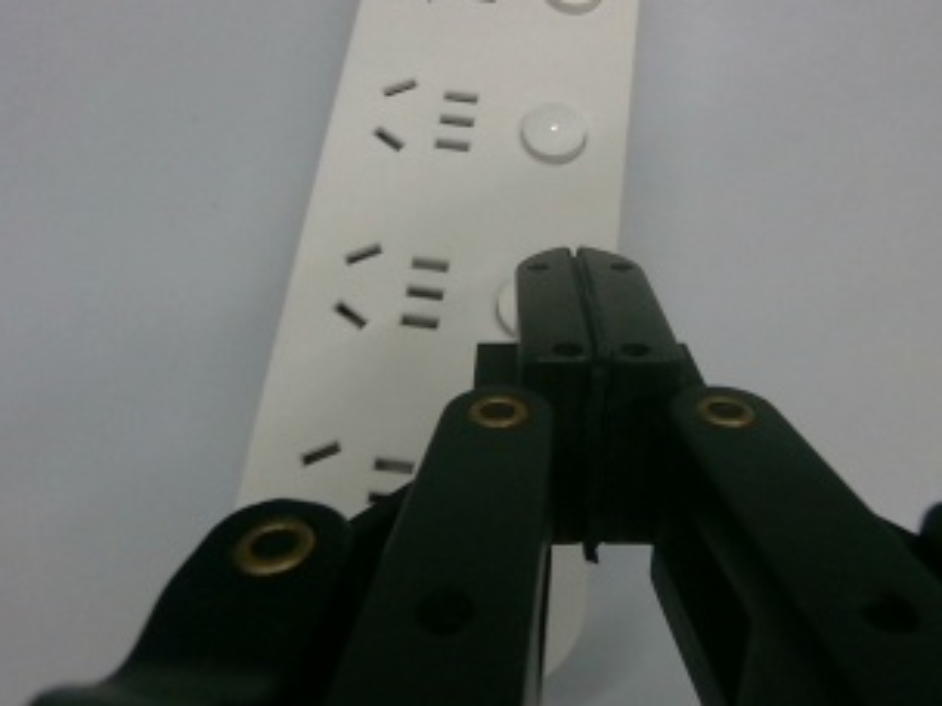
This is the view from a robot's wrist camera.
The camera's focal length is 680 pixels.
Please state how far the round white button at pixel (553, 125) has to travel left/right, up/down and forward/back, in directions relative to the camera, to get to the white power strip at pixel (469, 174).

19 millimeters left / 12 millimeters down / 3 millimeters back

If the gripper fingers can only open to 30 millimeters, is the round white button narrow enough to fit between them?

yes

